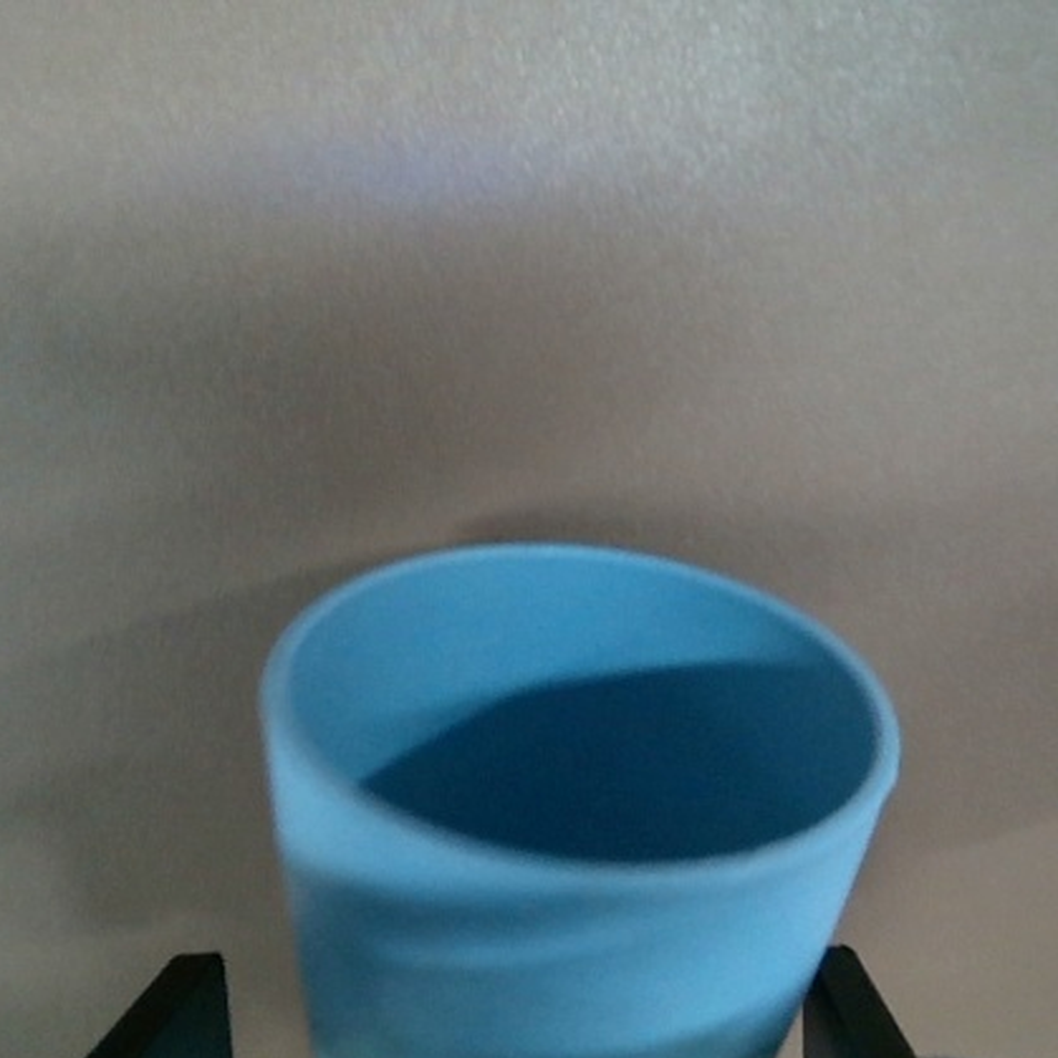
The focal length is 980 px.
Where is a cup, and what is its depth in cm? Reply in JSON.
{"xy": [584, 781], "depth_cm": 16.6}
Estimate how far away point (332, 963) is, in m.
0.116
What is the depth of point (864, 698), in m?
0.148
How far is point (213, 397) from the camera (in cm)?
13.9
